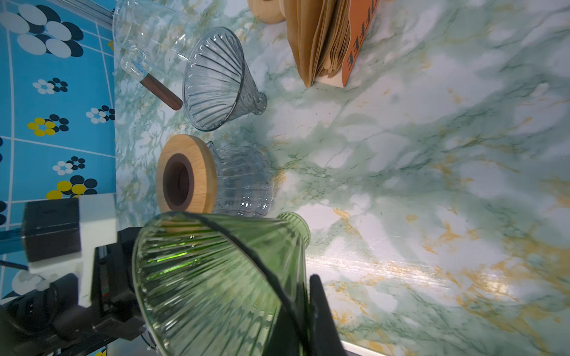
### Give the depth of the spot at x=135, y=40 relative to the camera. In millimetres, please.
530 millimetres

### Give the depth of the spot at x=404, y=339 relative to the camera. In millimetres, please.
198 millimetres

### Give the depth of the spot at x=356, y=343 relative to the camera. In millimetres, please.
222 millimetres

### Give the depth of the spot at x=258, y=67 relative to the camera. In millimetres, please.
302 millimetres

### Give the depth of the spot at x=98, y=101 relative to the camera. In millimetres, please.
631 millimetres

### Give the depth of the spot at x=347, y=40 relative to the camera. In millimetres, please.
181 millimetres

